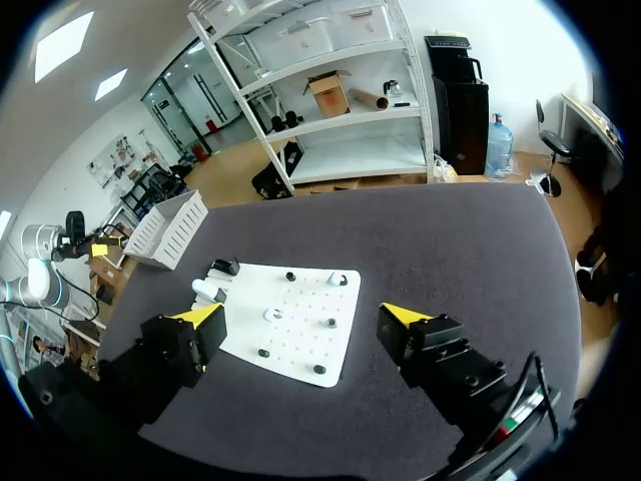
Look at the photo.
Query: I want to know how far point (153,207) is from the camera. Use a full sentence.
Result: Point (153,207) sits 67.5 cm from the camera.
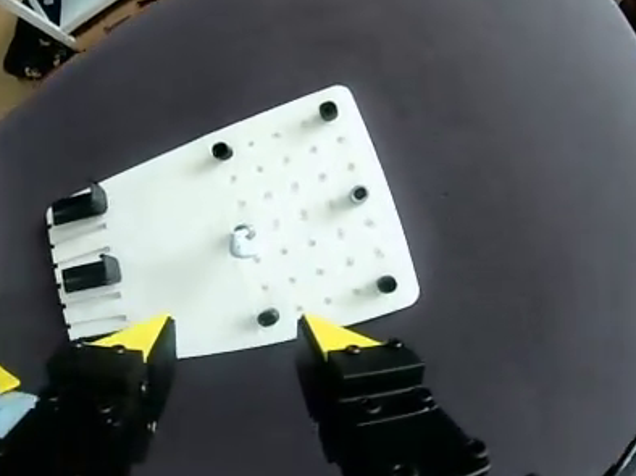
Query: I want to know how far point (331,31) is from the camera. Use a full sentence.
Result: Point (331,31) sits 23.5 cm from the camera.
